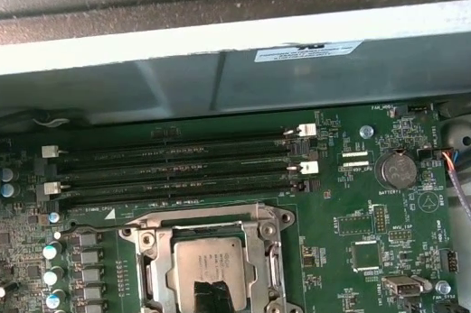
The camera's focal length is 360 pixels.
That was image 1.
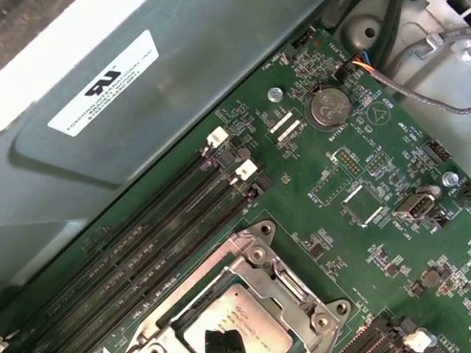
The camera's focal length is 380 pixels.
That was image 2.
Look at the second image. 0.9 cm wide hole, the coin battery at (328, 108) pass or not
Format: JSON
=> {"value": false}
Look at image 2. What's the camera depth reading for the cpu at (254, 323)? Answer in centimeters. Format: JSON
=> {"value_cm": 18.2}
